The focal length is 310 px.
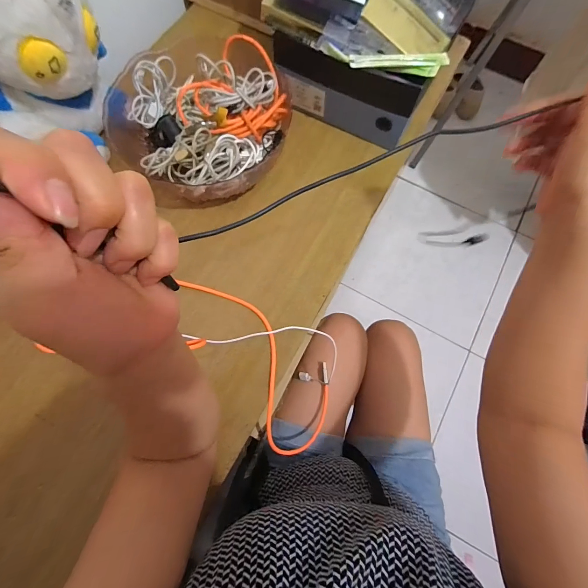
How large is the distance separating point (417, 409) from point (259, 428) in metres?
0.29

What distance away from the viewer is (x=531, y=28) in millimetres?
1094

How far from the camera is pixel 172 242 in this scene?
160 mm

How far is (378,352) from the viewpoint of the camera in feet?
1.90

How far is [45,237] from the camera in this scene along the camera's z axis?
0.11 metres

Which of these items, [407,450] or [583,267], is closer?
[583,267]

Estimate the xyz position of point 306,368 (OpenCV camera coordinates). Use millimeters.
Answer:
(23, 131, 537)

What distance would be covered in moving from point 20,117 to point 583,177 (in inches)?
23.45

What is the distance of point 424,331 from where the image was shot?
0.99 meters

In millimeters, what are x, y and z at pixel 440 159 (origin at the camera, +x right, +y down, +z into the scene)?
(521, -476, 1086)

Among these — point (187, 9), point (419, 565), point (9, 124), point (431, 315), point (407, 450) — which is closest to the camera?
point (419, 565)

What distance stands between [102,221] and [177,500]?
247mm

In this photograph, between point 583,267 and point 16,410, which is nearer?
point 583,267

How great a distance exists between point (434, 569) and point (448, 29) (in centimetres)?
62.1

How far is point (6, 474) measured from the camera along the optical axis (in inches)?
14.24

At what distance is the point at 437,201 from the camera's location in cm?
111.2

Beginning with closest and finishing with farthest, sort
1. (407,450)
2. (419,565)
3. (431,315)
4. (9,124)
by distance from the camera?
(419,565), (9,124), (407,450), (431,315)

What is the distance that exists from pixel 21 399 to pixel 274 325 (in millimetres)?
328

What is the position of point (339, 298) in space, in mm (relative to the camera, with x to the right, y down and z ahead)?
(154, 17, 1044)

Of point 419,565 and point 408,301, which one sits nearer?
point 419,565

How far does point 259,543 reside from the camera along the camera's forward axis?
0.25 metres

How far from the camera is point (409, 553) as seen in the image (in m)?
0.24

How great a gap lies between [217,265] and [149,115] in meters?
0.24
